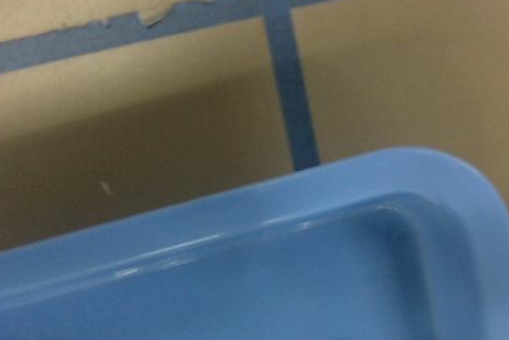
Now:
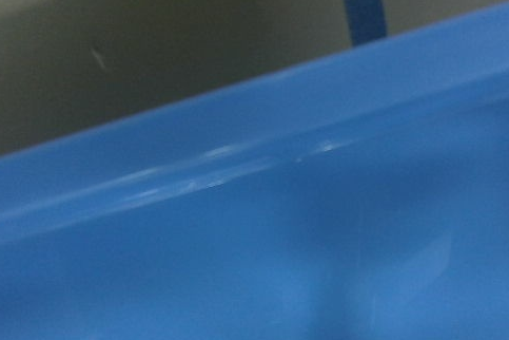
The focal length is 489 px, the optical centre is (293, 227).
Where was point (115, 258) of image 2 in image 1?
[93, 337]
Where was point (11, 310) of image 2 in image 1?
out of view
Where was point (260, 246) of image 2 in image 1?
[210, 327]
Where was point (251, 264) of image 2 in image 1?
out of view
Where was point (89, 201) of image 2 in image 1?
[74, 293]
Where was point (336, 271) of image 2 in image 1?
out of view
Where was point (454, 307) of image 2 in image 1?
out of view
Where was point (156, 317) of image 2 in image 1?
out of view
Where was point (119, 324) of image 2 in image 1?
out of view
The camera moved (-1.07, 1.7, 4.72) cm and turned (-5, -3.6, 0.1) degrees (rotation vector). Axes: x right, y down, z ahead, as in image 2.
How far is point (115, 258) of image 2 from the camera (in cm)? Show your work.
Same point in image 1: (93, 337)
Lens distortion: small
Corrected for the turn = (93, 337) rotated by (5, 3.6, -0.1) degrees = (131, 291)
Parallax in y = 291 − 258 = 33 px
Pixels from centre = 291 − 227 = 64 px
Depth = (focal length × move down − pixels from centre × move ahead) ÷ parallax = (489 × 1.7 − 64 × 4.72) ÷ 33 = (831.3 − 302.08) ÷ 33 = 529.22 ÷ 33 = 16.0 cm
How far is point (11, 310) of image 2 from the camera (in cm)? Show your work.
Same point in image 1: out of view, so can't triangulate
Depth by eye ≈ 16.4 cm
